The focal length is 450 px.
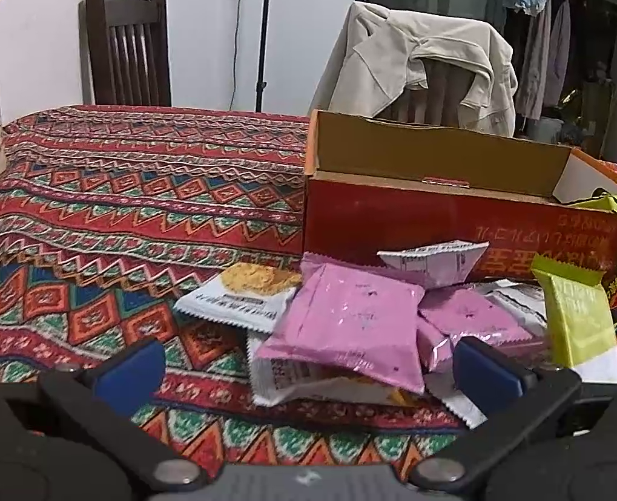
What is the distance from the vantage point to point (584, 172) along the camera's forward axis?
0.451 m

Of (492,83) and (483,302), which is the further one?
(492,83)

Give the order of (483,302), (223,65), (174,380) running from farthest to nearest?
(223,65) → (483,302) → (174,380)

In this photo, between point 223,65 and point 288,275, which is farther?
point 223,65

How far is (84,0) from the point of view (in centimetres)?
72.6

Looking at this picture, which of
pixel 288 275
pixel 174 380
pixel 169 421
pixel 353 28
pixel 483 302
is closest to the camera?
pixel 169 421

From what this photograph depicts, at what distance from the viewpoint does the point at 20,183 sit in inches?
15.55

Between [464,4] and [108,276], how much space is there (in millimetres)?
2133

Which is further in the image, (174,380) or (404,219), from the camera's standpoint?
(404,219)

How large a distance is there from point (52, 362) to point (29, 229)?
0.549ft

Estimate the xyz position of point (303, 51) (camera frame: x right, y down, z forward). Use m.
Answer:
(-0.021, -0.840, 1.790)

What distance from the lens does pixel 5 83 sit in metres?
0.566

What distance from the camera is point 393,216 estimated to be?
0.948ft

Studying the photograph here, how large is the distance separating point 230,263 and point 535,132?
3748mm

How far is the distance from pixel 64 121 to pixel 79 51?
9.44 inches

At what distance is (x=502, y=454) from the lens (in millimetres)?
64

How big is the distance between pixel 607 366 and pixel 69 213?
16.43 inches

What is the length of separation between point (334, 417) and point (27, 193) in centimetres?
36.1

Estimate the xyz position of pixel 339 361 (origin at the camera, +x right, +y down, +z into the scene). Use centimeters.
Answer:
(1.4, 4.8, 19.3)

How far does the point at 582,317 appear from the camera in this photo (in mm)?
209

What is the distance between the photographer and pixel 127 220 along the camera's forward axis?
35.6cm

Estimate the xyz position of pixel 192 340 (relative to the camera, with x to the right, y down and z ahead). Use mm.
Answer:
(-65, 51, 245)

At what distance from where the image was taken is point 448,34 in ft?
3.680
